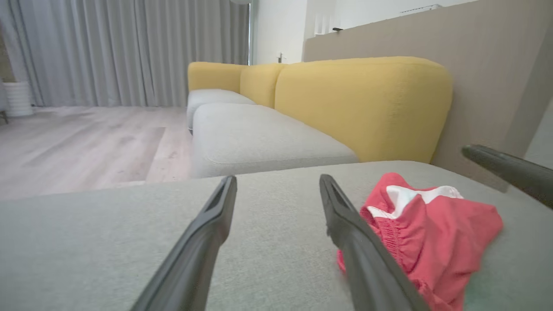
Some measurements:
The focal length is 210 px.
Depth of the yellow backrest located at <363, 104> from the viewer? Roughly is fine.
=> 81 cm.
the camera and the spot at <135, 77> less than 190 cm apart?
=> No.
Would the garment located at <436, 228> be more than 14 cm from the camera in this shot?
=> Yes.
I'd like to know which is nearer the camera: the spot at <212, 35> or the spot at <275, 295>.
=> The spot at <275, 295>.
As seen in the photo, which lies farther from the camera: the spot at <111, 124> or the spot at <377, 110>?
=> The spot at <111, 124>.
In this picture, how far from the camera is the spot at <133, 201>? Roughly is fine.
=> 32 cm.
